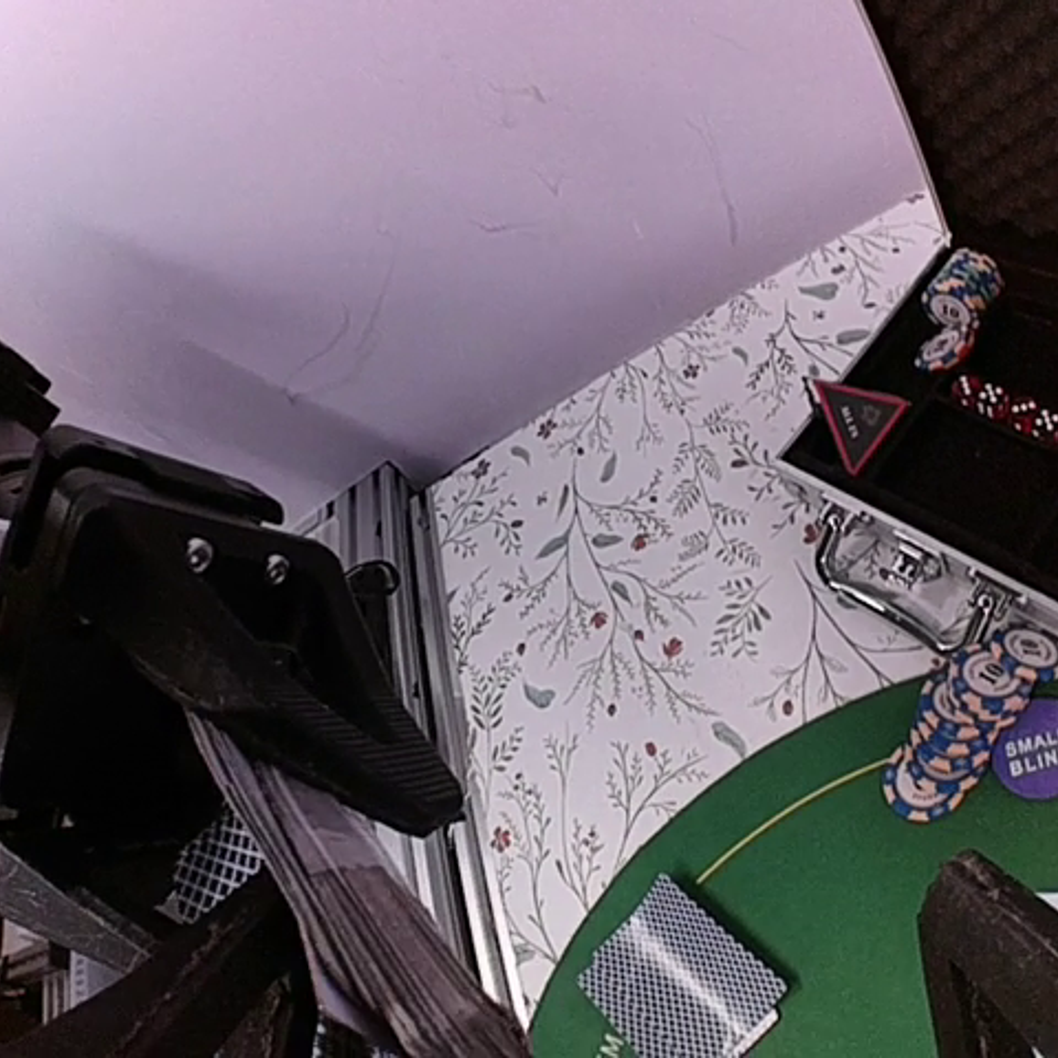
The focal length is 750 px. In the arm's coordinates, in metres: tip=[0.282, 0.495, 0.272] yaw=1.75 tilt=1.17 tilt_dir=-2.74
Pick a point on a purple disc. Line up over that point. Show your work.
Purple disc: at (1041, 754)
Spot straight below the gripper: (893, 971)
Error right in the picture ≈ 0.083 m
Error up in the picture ≈ 0.080 m
Picture right, in the arm's axes = (cos(yaw), sin(yaw)) = (cos(1.75), sin(1.75)) = (-0.178, 0.984)
Picture up, in the arm's axes = (-sin(yaw), cos(yaw)) = (-0.984, -0.178)
Move = error right × picture right + error up × picture up = 0.083 × (-0.178, 0.984) + 0.080 × (-0.984, -0.178) = (-0.093, 0.067) m
New position = tip + move = (0.282, 0.495) + (-0.093, 0.067) = (0.189, 0.562) m
Distance to move = √((-0.093)² + 0.067²) = 0.115 m
Lined up before the move (within 0.02 m)? 0.115 ≥ 0.02, so no
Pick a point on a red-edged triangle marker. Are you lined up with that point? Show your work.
Red-edged triangle marker: at (860, 417)
Spot straight below the gripper: (893, 971)
Error right in the picture ≈ 0.043 m, after correcting for the viewing angle (in raw pixels, the point is left of the landing spot)
Error up in the picture ≈ 0.285 m
Picture right, in the arm's axes = (cos(yaw), sin(yaw)) = (cos(1.75), sin(1.75)) = (-0.178, 0.984)
Picture up, in the arm's axes = (-sin(yaw), cos(yaw)) = (-0.984, -0.178)
Move = error right × picture right + error up × picture up = 0.043 × (-0.178, 0.984) + 0.285 × (-0.984, -0.178) = (-0.288, -0.008) m
New position = tip + move = (0.282, 0.495) + (-0.288, -0.008) = (-0.006, 0.487) m
Distance to move = √((-0.288)² + (-0.008)²) = 0.288 m
Lined up (within 0.02 m)? 0.288 ≥ 0.02, so no
